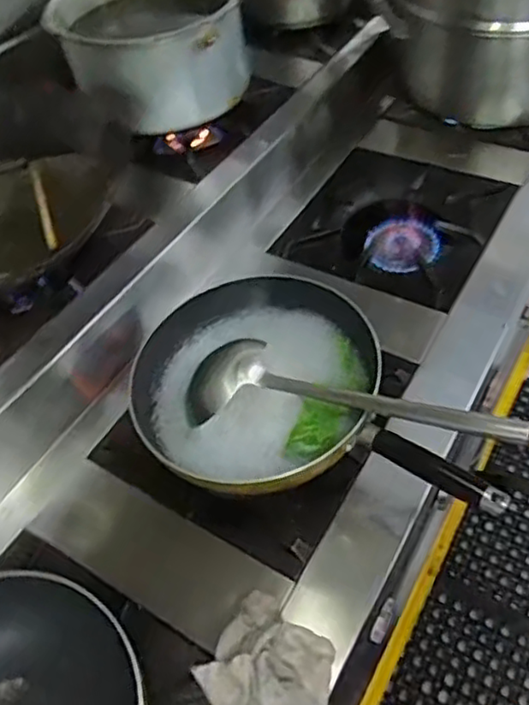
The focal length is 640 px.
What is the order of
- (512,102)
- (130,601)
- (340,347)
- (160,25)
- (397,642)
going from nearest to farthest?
(130,601) → (340,347) → (160,25) → (512,102) → (397,642)

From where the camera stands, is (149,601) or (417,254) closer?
(149,601)

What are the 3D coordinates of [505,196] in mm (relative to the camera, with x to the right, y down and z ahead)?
(402, -260, 1022)

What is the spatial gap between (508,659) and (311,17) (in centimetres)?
139.8

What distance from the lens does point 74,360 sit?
3.020 feet

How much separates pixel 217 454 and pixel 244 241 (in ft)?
1.54

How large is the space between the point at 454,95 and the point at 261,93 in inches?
13.77

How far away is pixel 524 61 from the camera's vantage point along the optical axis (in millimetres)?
996

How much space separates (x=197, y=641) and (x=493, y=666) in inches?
36.32

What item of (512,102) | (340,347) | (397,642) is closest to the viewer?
(340,347)

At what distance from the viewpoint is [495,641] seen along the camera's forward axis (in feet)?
4.47

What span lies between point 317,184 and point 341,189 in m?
0.20

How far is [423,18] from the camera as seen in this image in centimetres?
96.5

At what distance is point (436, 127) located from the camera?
114.6 cm

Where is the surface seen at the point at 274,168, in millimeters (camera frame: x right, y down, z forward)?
(17, -331, 1121)

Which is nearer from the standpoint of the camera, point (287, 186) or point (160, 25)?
point (160, 25)

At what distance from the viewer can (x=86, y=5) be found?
3.205 ft

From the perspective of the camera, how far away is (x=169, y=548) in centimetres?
76.5

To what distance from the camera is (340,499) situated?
2.452 feet

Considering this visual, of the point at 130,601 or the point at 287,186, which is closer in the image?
the point at 130,601

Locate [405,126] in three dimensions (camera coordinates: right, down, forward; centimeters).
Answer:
(26.6, -42.9, 116.1)

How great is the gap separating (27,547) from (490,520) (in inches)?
43.34

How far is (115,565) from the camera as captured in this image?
742 millimetres
